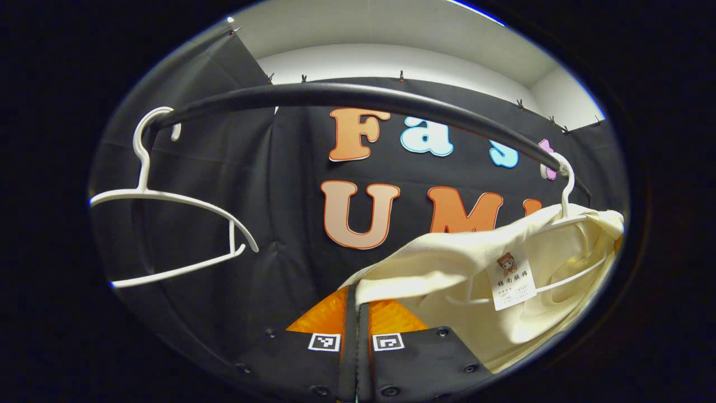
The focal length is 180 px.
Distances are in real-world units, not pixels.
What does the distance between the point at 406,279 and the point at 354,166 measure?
2.062 ft

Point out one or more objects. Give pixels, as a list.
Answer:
- bare hanger [168, 224]

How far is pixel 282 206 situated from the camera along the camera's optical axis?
76.6 centimetres

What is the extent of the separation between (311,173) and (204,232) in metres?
0.527

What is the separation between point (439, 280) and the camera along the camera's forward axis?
0.124m

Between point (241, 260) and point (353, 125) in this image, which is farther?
point (353, 125)

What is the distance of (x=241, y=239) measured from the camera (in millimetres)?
600

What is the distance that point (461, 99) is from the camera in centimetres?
63.4

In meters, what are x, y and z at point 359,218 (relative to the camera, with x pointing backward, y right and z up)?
(-0.684, 0.011, -0.059)

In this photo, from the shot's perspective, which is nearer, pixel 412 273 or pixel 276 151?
pixel 412 273

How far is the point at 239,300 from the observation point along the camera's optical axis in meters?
0.508

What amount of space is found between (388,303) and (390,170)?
618 millimetres

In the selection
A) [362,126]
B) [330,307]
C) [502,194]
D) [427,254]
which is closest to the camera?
[330,307]

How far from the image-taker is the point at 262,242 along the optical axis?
692 mm

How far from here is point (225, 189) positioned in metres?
0.538

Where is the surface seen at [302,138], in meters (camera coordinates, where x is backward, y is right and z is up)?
(-0.786, -0.266, 0.367)

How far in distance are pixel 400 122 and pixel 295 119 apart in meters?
0.537

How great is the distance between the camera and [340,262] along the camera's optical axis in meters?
0.717
